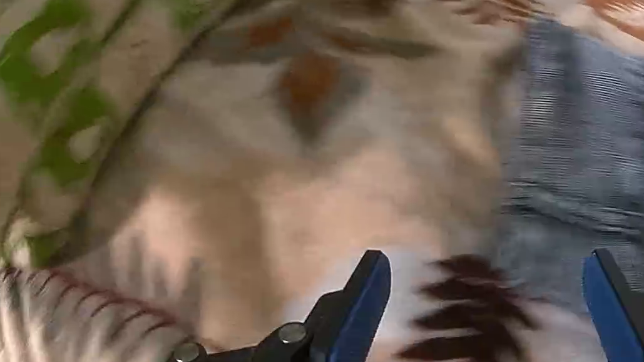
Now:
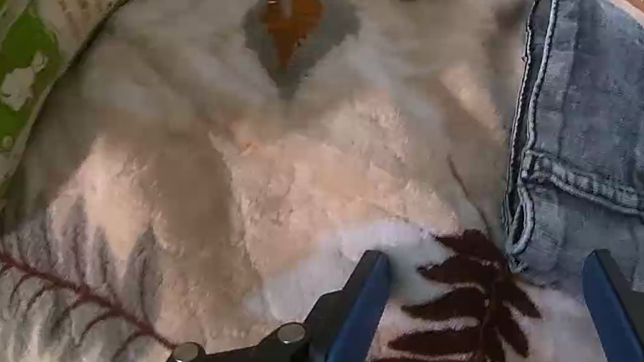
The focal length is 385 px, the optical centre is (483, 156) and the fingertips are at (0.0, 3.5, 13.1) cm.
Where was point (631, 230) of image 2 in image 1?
[617, 246]
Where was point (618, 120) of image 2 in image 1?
[601, 149]
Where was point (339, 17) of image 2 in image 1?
[350, 78]
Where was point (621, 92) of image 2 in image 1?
[604, 123]
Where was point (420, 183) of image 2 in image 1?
[426, 217]
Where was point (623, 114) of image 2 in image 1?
[606, 142]
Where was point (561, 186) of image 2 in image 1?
[547, 211]
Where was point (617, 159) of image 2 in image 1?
[601, 183]
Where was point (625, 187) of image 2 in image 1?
[609, 208]
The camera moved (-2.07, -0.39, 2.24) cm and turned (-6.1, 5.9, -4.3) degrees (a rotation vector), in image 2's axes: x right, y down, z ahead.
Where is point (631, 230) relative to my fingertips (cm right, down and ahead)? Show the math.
Match in image 1: (617, 246)
Lens distortion: small
Without the rotation = (617, 246) rotated by (6.1, -5.9, 4.3) degrees = (567, 210)
Parallax in x = 567 - 631 = -64 px
Pixels from centre = 567 - 483 = 84 px
Depth = (focal length × move right - pixels from centre × move ahead) / parallax = (385 × (-2.07) - 84 × 2.24) / (-64) = (-796.95 - 188.16) / (-64) = -985.11 / (-64) = 15.4 cm
Right of the camera ≈ 6.3 cm
Down from the camera ≈ 3.2 cm
Offset = (right, down, depth) - fingertips = (6.3, 3.2, 15.4) - (0.0, 3.5, 13.1) = (6.3, -0.3, 2.3) cm
Between the fingers? no
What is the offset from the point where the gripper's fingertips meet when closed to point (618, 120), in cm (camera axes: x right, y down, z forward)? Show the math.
Match in image 1: (601, 149)
Lens distortion: small
Without the rotation = (601, 149) rotated by (6.1, -5.9, 4.3) degrees = (561, 116)
Parallax in x = 561 - 618 = -57 px
Pixels from centre = 561 - 483 = 78 px
Depth = (focal length × move right - pixels from centre × move ahead) / parallax = (385 × (-2.07) - 78 × 2.24) / (-57) = (-796.95 - 174.72) / (-57) = -971.67 / (-57) = 17.0 cm
Right of the camera ≈ 6.3 cm
Down from the camera ≈ -1.6 cm
Offset = (right, down, depth) - fingertips = (6.3, -1.6, 17.0) - (0.0, 3.5, 13.1) = (6.3, -5.1, 3.9) cm
Between the fingers? no
